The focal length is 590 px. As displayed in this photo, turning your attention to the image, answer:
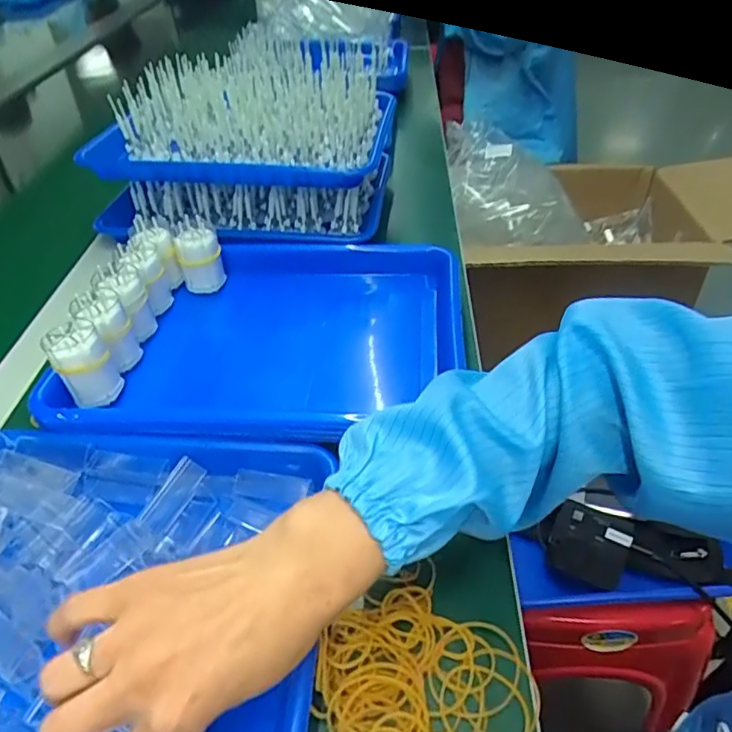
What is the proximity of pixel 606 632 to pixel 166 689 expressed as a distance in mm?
528

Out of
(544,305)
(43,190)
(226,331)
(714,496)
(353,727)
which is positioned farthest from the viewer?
(43,190)

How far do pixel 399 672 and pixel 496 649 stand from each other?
0.06 m

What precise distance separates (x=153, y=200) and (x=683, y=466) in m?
0.62

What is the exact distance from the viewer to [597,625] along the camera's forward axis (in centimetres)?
62.6

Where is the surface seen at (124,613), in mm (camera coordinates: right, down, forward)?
(-110, 113, 270)

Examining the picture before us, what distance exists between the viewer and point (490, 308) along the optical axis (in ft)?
3.34

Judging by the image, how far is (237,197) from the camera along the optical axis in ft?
2.25

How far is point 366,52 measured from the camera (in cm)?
103.9

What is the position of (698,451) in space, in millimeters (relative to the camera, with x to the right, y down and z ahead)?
(154, 39, 273)

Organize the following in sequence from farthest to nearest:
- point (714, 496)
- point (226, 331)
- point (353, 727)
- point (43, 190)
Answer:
point (43, 190), point (226, 331), point (353, 727), point (714, 496)

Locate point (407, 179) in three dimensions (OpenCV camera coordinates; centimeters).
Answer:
(5.6, -25.5, 80.5)

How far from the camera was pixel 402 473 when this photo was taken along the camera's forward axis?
294mm

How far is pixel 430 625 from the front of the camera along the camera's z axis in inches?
13.39

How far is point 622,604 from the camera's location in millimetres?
624

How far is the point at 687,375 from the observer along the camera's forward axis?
285mm

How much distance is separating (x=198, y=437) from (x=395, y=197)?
0.50 metres

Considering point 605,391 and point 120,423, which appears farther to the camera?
point 120,423

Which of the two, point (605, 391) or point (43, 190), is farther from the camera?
point (43, 190)

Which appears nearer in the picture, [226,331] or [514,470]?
[514,470]

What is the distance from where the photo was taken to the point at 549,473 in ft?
1.08

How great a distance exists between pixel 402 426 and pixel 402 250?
327 mm

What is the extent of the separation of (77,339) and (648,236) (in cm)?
126.0
